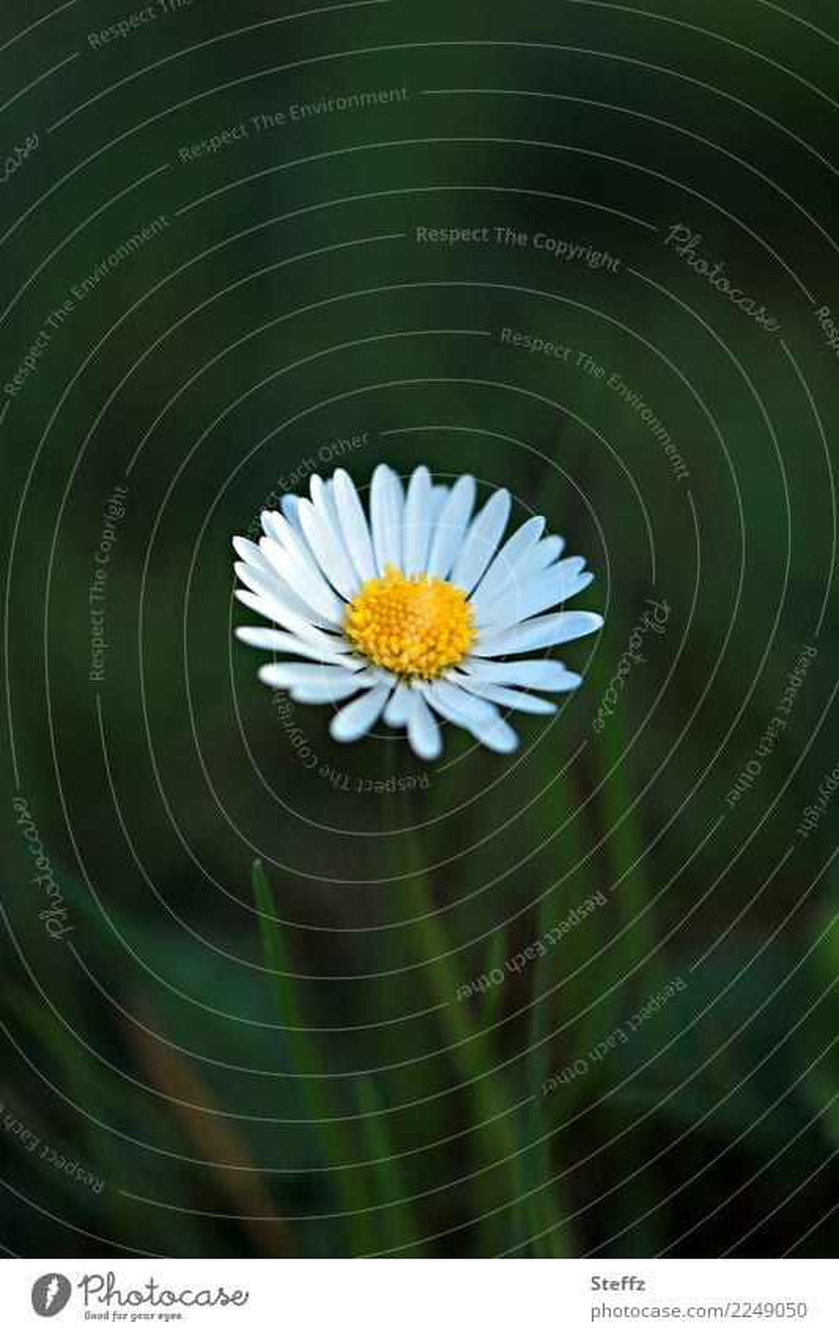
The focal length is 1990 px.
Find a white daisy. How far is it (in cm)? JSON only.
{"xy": [413, 606], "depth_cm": 12.4}
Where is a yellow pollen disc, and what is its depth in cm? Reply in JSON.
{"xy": [410, 623], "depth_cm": 12.3}
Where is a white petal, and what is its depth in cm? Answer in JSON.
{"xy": [539, 634], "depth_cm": 12.3}
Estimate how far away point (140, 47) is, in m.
0.158
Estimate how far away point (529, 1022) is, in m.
0.135
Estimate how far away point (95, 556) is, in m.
0.152
